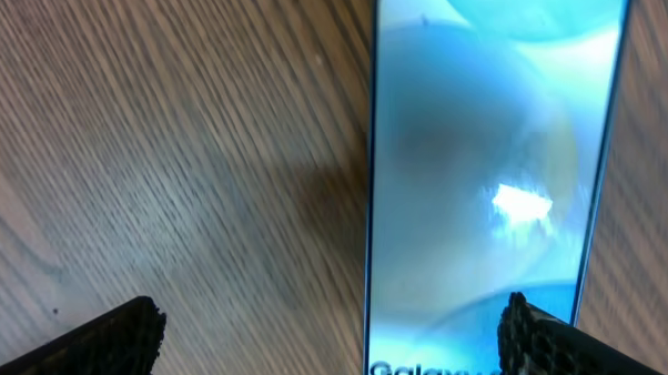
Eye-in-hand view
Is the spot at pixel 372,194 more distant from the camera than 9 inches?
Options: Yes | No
No
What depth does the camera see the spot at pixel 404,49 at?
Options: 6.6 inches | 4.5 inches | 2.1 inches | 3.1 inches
4.5 inches
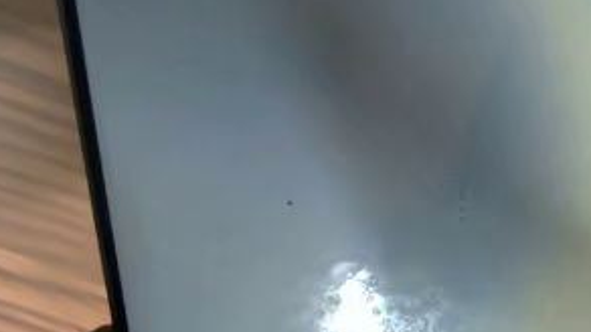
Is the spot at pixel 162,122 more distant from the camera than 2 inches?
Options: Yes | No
Yes
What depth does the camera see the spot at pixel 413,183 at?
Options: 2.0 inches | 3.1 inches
3.1 inches
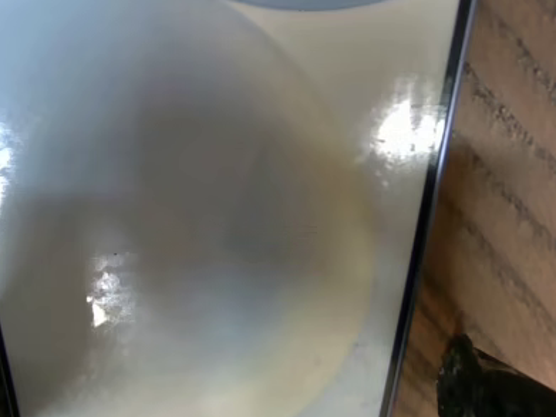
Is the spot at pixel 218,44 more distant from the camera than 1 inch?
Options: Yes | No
Yes
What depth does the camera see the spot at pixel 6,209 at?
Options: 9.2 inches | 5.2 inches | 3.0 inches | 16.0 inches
3.0 inches
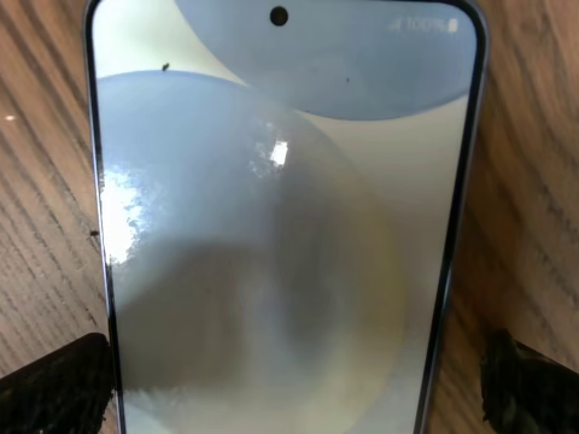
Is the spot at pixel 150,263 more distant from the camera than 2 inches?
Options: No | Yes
Yes
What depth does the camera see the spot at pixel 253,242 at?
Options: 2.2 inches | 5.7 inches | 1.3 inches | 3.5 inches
3.5 inches
